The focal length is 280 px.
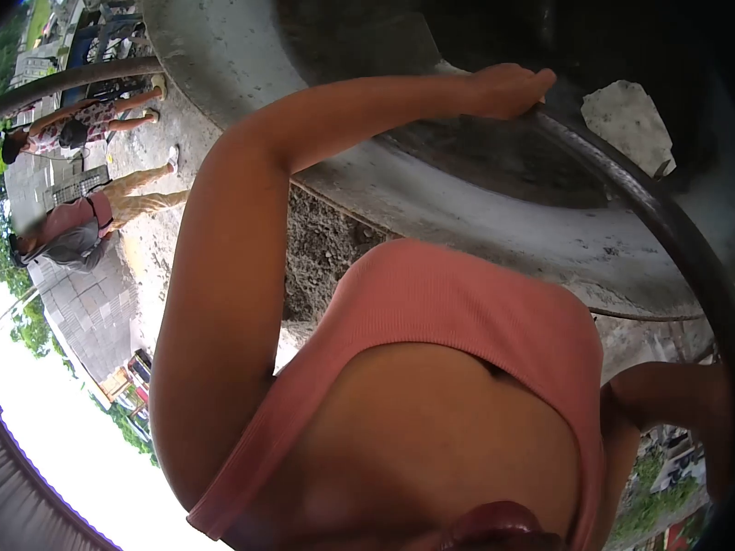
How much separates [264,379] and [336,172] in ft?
0.856

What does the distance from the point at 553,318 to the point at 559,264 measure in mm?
160

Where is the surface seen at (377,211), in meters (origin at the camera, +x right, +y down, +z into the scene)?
(0.012, -0.068, 0.295)

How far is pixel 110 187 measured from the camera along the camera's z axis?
3.734 ft

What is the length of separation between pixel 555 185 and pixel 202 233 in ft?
2.405

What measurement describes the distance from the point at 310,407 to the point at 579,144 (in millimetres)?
276

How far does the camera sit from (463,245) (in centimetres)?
28.5

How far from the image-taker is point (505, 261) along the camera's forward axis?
275mm

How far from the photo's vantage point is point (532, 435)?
131 mm

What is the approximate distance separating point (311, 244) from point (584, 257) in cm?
121.4

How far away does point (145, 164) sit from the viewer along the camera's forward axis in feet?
6.251

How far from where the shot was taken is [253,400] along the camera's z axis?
0.132m

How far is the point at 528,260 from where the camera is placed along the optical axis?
286 millimetres

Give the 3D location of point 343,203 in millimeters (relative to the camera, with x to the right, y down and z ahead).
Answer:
(-24, -75, 286)

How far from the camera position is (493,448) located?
0.128 m

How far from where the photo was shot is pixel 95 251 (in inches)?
42.14

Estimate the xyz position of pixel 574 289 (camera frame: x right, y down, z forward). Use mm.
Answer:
(228, 11, 248)
